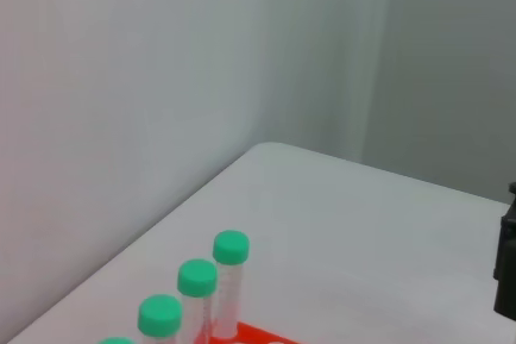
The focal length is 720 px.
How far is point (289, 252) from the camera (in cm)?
66.0
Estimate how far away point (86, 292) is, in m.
0.572
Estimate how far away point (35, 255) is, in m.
0.540
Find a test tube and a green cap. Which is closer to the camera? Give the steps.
Test tube: at (161, 314), depth ≈ 41.4 cm
Green cap: at (232, 243), depth ≈ 49.4 cm
Depths: 41.4 < 49.4
Closer: test tube
